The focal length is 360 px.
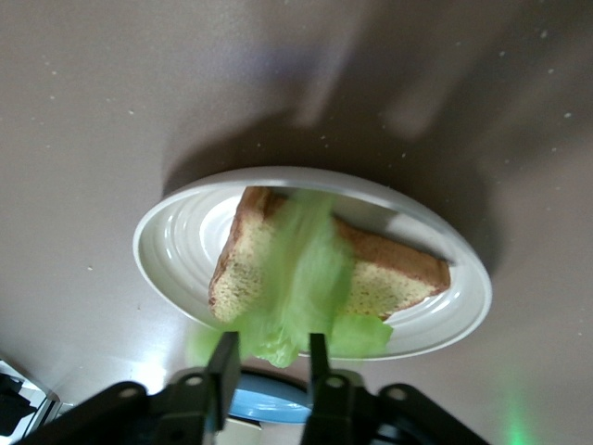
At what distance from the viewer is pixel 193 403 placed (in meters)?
0.106

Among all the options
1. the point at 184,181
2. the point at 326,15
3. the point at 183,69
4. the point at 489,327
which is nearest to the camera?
the point at 326,15

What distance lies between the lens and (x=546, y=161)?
140 mm

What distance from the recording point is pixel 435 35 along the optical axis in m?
0.111

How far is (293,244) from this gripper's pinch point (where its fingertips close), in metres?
0.051

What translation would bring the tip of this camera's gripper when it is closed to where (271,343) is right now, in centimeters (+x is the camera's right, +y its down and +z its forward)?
(-0.4, 0.7, 3.7)

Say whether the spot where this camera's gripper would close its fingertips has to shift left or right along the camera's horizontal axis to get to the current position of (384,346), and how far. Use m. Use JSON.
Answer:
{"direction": "right", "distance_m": 0.061}

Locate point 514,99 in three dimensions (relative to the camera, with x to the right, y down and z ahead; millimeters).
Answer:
(75, -43, 123)

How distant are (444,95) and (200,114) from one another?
0.314 ft

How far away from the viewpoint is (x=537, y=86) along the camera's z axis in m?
0.118

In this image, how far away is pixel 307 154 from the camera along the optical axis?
0.158 meters

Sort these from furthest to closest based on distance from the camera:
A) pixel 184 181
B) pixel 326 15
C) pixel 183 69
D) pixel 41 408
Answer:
pixel 41 408 > pixel 184 181 > pixel 183 69 > pixel 326 15

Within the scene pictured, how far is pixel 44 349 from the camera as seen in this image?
574mm

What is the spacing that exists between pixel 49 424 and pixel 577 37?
0.184m

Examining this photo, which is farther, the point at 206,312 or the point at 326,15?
the point at 206,312

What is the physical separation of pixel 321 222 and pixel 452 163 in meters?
0.062

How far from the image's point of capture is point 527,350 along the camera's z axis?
0.908 ft

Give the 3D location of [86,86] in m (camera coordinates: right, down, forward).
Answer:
(-0.089, -0.058, 0.149)

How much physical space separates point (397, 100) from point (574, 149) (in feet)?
0.230

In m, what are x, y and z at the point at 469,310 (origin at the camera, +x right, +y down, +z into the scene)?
(0.094, 0.047, 0.197)

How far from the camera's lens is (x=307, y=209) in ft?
0.541

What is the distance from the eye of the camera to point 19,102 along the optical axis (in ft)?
0.531

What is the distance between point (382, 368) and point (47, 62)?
0.359 meters

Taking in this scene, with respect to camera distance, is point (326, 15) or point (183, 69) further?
point (183, 69)

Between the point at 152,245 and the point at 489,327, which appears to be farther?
the point at 489,327

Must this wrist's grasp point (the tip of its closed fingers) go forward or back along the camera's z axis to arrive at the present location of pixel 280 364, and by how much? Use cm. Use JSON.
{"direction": "forward", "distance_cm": 5.7}
